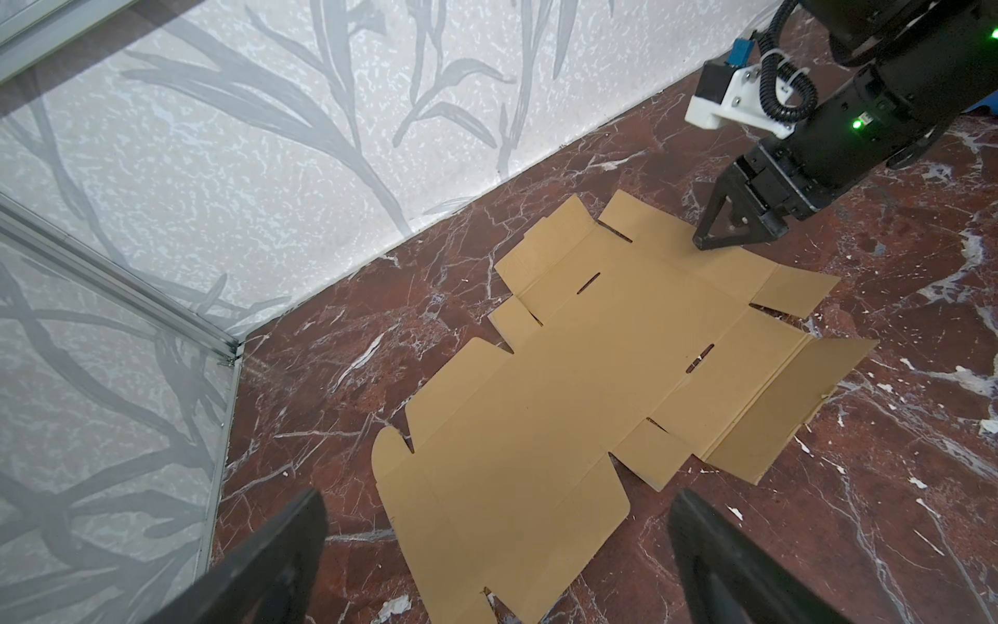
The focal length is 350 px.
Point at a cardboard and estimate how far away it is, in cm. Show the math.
Position in the image: (649, 371)
Edge pixels: (388, 514), (781, 266)
Apparent size = √((781 − 388)² + (514 − 266)²) = 465 px
Real size ≈ 47.0 cm
Distance from the camera = focal length × real size ÷ apparent size = 350 × 47.0 ÷ 465 = 35.4 cm
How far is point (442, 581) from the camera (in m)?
0.313
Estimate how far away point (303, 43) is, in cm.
44.1
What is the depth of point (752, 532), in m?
0.262
